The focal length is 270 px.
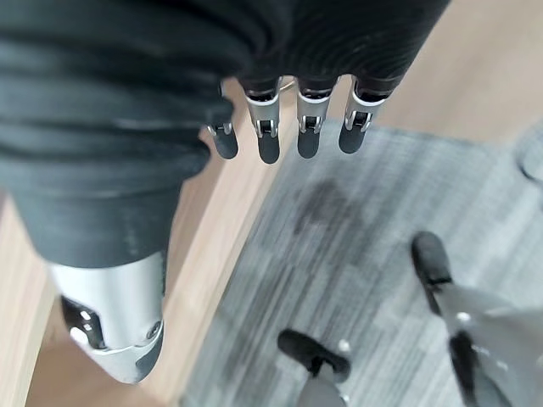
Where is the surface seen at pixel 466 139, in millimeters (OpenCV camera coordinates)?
(441, -164, 570)

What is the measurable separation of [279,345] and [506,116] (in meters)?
0.713

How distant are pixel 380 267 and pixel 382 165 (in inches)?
9.25

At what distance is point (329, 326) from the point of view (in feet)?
2.109

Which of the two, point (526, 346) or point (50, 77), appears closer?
point (50, 77)

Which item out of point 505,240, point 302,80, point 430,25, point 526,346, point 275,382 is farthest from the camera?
point 275,382

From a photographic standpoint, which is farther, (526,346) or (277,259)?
(277,259)

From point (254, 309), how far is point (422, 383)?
40.4 cm

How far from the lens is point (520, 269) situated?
0.538 m

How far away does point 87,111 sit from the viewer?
0.137ft

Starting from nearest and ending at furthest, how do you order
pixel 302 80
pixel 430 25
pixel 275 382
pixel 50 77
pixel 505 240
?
pixel 50 77, pixel 430 25, pixel 302 80, pixel 505 240, pixel 275 382

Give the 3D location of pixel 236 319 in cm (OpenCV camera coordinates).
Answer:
(-6.1, 27.7, 71.9)

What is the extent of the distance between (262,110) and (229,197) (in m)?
0.522

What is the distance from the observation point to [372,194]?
625 millimetres

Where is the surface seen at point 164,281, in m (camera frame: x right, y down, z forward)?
(-0.027, 0.019, 0.077)

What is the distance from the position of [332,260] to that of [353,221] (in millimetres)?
107

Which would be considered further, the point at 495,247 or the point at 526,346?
the point at 495,247

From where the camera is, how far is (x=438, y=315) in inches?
22.64

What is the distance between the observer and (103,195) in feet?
0.160

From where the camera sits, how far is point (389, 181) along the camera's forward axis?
2.017ft

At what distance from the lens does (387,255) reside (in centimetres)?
61.1

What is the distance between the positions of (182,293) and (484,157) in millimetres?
759

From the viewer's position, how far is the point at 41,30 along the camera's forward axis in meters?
0.034
